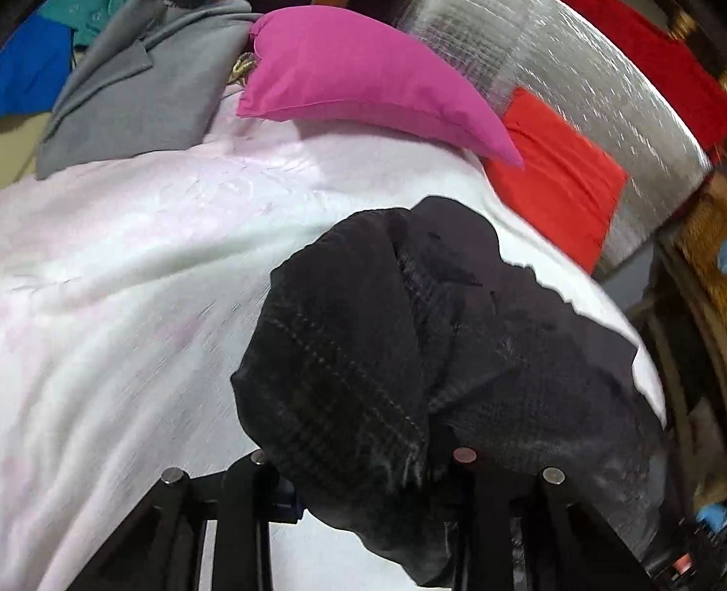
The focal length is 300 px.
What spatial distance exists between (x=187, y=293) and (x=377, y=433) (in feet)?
0.558

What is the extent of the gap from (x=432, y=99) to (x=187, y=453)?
40.2 cm

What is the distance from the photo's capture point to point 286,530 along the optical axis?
0.120 metres

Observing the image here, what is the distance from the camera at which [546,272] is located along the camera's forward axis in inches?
17.16

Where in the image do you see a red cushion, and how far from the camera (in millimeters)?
[556, 182], 568 millimeters

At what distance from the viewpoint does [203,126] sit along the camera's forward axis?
0.323m

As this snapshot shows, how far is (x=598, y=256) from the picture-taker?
23.74 inches

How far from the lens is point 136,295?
0.167 meters

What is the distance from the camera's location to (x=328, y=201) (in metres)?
0.315

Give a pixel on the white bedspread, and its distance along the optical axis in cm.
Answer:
(114, 289), 16.1 cm

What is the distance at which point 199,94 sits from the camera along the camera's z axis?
0.298 meters

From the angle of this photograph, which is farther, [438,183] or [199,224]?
[438,183]

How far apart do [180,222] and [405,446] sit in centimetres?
25.1

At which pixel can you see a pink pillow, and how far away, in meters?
[368,87], 0.267 meters

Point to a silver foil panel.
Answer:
(581,76)

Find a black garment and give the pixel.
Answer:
(408, 339)

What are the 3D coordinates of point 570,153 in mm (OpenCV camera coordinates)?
(521, -373, 568)

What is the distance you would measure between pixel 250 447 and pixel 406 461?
0.108 meters

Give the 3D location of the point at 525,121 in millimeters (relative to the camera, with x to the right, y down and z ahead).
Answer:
(403, -444, 582)

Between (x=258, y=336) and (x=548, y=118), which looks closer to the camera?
(x=258, y=336)

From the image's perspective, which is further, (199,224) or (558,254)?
(558,254)

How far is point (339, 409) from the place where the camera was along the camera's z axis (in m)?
0.083
